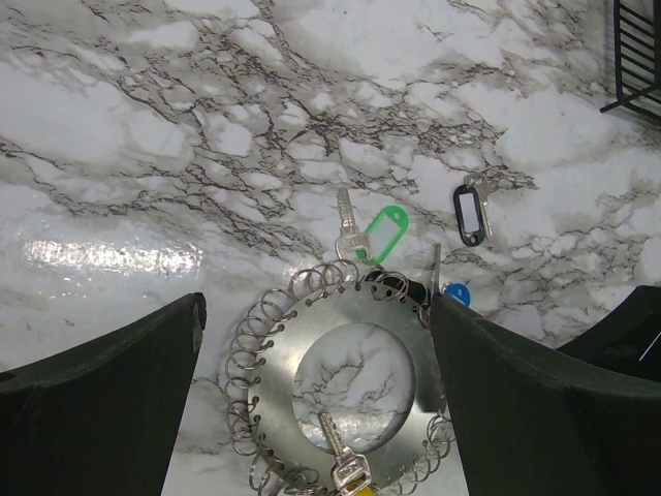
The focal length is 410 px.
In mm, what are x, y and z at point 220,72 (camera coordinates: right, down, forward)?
(-72, -114, 256)

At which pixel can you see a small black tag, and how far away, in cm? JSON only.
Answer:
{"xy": [471, 212], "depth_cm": 31.5}

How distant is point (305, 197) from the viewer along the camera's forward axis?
0.269 meters

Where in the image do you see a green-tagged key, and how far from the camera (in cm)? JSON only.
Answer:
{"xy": [384, 233], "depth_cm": 28.8}

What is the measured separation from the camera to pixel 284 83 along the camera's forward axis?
271 mm

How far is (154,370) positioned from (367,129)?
23.0 cm

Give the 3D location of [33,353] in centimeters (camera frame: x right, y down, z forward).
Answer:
(-15.5, 5.2, 20.6)

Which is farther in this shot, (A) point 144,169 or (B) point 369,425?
(B) point 369,425

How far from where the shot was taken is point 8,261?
0.206m

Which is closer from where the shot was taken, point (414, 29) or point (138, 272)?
point (138, 272)

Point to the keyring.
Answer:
[279,362]

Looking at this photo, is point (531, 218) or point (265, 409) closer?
point (265, 409)

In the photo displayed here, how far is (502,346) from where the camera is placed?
9.3cm

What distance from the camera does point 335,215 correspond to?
276 mm

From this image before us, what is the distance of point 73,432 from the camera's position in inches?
2.97

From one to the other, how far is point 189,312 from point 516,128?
1.052 feet

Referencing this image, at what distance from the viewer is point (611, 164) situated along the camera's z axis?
0.387m

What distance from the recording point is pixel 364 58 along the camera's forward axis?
295 millimetres

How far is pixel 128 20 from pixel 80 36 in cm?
2.9

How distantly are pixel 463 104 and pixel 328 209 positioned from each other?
0.150 metres
